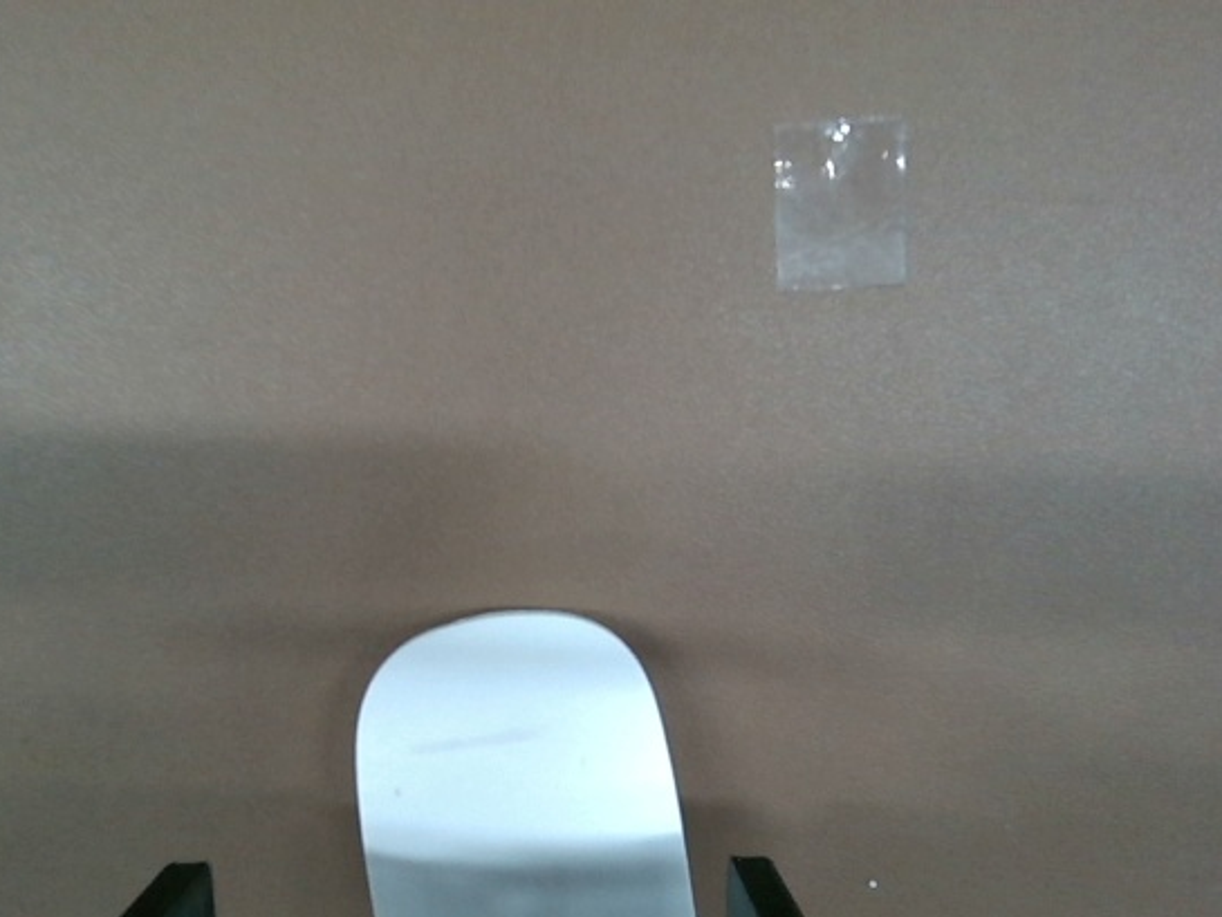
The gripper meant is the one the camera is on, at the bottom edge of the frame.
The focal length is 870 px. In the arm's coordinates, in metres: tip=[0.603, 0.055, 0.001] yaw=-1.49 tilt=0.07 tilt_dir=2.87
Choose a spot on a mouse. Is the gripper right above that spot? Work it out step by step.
Mouse: at (534, 877)
Spot straight below the gripper: (474, 876)
Offset right in the picture ≈ 0.012 m
Offset up in the picture ≈ 0.000 m
Picture right, in the arm's axes = (cos(yaw), sin(yaw)) = (cos(-1.49), sin(-1.49)) = (0.081, -0.997)
Picture up, in the arm's axes = (-sin(yaw), cos(yaw)) = (0.997, 0.081)
Move = offset right × picture right + offset up × picture up = 0.012 × (0.081, -0.997) + 0.000 × (0.997, 0.081) = (0.001, -0.012) m
New position = tip + move = (0.603, 0.055) + (0.001, -0.012) = (0.604, 0.043) m
Distance to move = √(0.001² + (-0.012)²) = 0.012 m
Lined up (within 0.02 m)? 0.012 < 0.02, so yes
